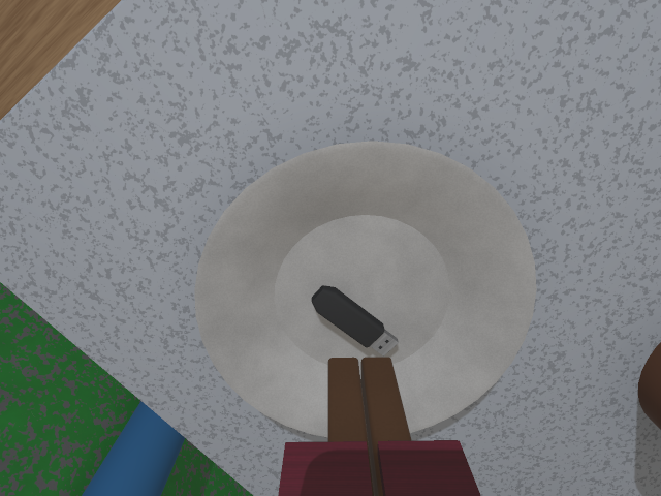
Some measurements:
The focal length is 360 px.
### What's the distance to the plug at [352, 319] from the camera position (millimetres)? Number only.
191

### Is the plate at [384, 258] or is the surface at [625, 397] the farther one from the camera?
surface at [625, 397]

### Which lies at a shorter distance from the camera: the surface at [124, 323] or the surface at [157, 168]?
surface at [157, 168]

